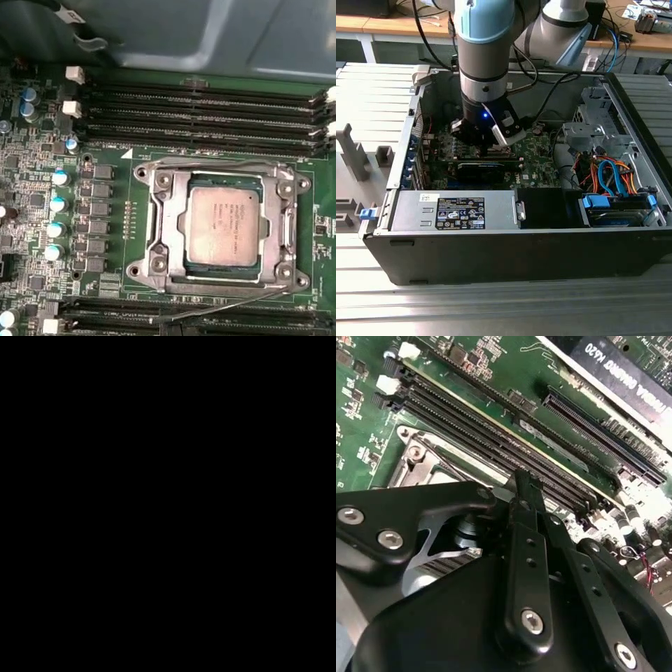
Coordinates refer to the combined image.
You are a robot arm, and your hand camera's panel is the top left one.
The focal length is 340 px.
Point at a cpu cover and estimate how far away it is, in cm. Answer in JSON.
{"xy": [161, 228], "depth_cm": 18.8}
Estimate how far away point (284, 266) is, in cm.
18.5
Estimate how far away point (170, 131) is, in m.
0.199
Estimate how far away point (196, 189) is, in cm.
18.8
